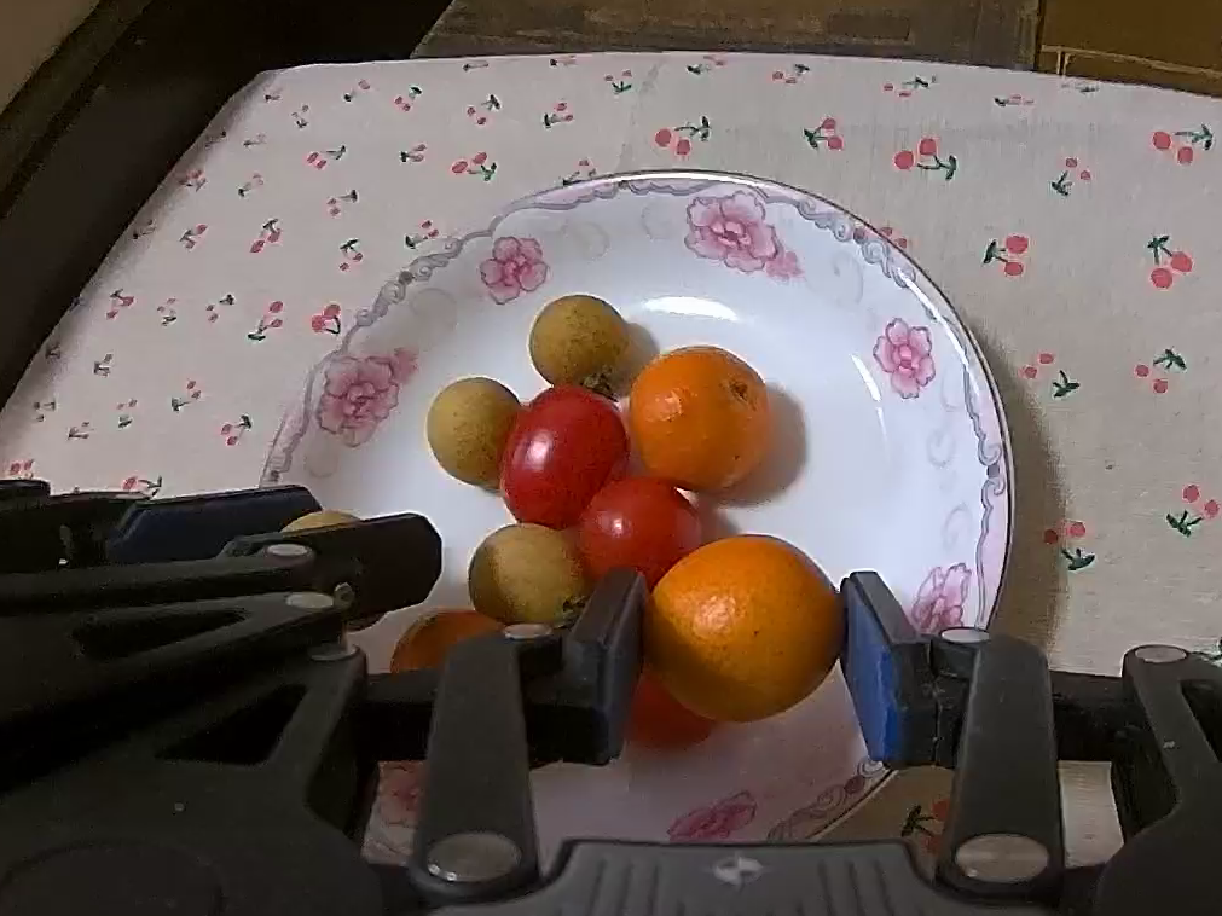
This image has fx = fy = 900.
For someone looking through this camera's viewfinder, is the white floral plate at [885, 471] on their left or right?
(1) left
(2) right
2
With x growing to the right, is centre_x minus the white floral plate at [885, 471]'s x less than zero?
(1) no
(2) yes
2
